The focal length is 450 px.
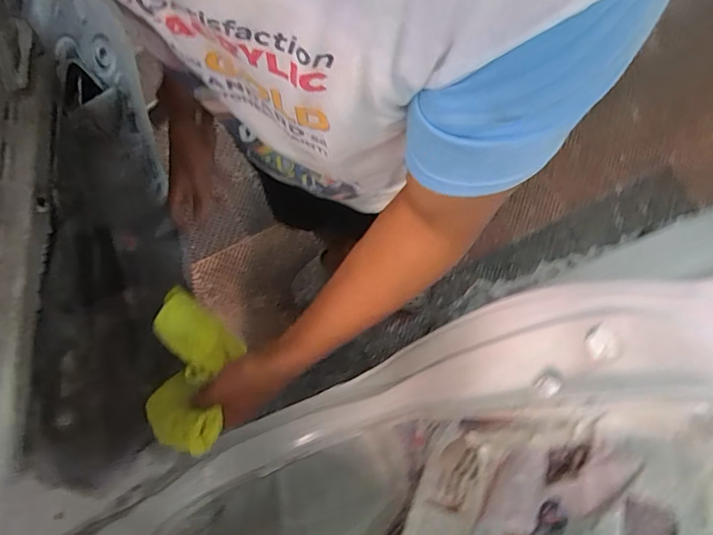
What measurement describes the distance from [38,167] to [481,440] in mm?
721

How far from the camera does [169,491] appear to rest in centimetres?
100.8

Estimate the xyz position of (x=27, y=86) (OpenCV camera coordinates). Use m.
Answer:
(-0.364, -0.200, 0.504)

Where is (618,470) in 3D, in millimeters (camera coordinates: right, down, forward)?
(296, 230, 515)

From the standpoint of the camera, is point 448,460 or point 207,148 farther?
point 448,460

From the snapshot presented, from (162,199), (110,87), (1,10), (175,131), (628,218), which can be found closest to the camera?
(1,10)

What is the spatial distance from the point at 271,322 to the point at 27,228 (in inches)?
38.36

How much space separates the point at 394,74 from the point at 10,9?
47.6 cm

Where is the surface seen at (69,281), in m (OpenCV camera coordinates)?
(-0.379, 0.019, 0.600)

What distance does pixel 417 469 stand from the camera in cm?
89.0

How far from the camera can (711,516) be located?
45.8cm

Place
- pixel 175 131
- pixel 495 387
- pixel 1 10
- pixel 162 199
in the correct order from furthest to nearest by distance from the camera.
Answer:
pixel 162 199 → pixel 495 387 → pixel 175 131 → pixel 1 10

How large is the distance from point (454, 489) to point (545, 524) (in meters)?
0.176

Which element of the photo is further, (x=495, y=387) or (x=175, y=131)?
(x=495, y=387)

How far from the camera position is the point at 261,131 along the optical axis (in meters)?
0.383

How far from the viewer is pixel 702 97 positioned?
5.037ft

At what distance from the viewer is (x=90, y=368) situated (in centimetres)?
62.2

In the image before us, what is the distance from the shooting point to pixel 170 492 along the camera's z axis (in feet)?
3.305

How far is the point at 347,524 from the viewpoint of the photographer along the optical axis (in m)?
0.946

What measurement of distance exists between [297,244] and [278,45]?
4.031 ft

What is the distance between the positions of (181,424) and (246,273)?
1.002 metres

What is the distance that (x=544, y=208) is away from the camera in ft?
5.081

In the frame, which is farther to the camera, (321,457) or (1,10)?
(321,457)
